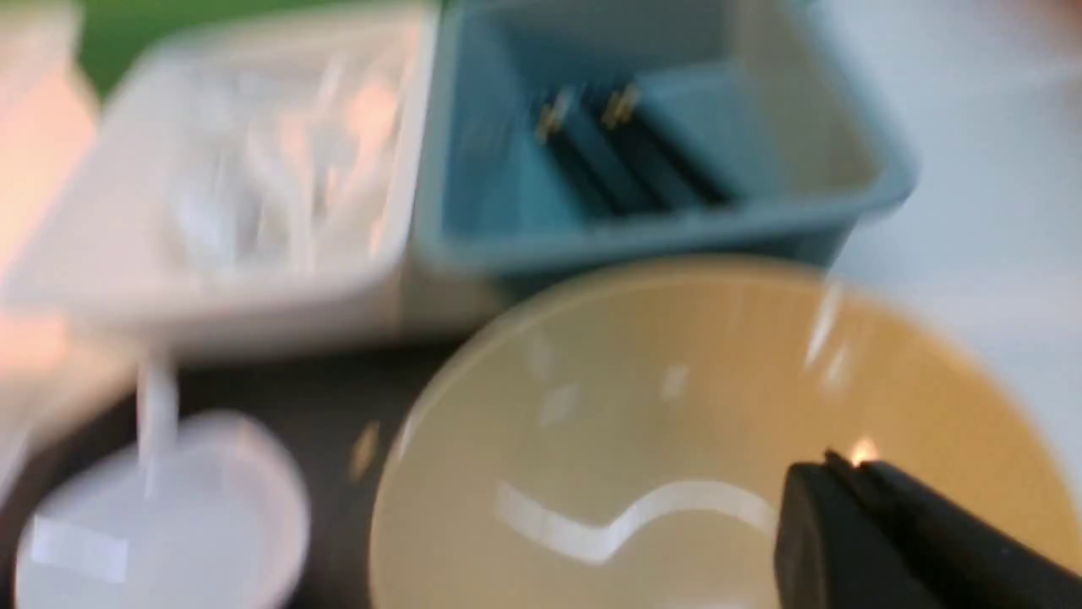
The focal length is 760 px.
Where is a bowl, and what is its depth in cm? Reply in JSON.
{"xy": [677, 440], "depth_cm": 33.7}
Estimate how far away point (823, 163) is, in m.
0.400
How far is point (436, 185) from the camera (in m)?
0.385
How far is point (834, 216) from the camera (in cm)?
31.8
